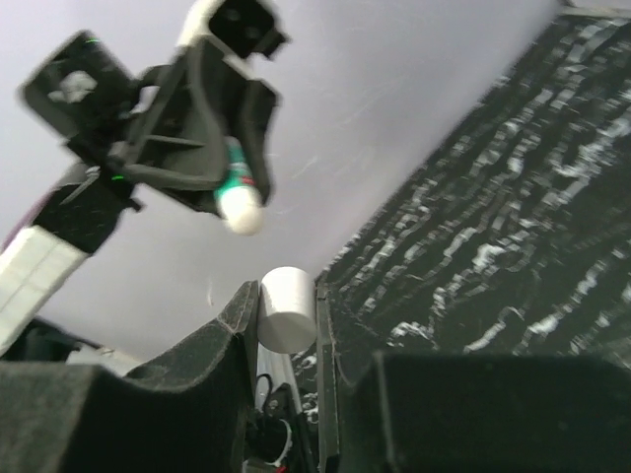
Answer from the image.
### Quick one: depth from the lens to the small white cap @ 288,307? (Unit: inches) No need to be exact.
5

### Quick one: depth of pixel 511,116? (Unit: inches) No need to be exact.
25

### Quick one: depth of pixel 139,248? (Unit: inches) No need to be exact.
30

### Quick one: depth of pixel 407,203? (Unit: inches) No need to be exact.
28

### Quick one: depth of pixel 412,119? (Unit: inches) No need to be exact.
30

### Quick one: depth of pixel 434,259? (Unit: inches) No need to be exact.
24

